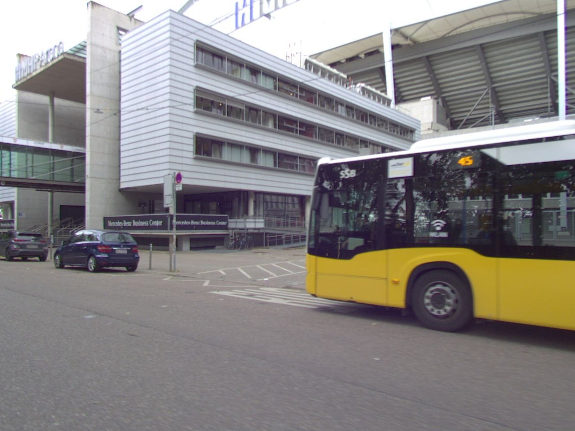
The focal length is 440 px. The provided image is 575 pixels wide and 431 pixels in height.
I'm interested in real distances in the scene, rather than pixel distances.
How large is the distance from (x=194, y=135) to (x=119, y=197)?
898 cm

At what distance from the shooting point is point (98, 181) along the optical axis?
3108cm

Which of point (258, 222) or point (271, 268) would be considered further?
point (258, 222)

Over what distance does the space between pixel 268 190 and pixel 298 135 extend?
19.1ft

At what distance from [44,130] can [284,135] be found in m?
24.7

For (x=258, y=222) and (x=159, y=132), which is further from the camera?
(x=258, y=222)

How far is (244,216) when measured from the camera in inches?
1393

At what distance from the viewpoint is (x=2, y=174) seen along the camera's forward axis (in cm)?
3106

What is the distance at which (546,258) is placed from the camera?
589cm

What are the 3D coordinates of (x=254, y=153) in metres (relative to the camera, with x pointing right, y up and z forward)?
(-2.48, 4.57, 32.76)

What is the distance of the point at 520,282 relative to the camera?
20.0ft

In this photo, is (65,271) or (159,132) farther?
(159,132)

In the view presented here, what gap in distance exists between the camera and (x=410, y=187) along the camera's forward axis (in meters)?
7.83

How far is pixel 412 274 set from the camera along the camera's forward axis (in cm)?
712

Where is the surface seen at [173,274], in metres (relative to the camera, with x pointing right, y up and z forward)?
(-4.27, -2.12, 16.05)

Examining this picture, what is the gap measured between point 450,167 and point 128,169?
26087mm

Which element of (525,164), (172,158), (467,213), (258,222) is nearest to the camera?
(525,164)

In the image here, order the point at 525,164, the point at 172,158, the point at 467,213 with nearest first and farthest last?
the point at 525,164, the point at 467,213, the point at 172,158

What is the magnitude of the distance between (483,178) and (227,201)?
1069 inches

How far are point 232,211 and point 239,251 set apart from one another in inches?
208

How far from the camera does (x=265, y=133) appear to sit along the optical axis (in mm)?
33090

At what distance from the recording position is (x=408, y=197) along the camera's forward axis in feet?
25.4

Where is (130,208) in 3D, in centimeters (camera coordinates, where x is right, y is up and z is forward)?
(-1209, 53, 3313)
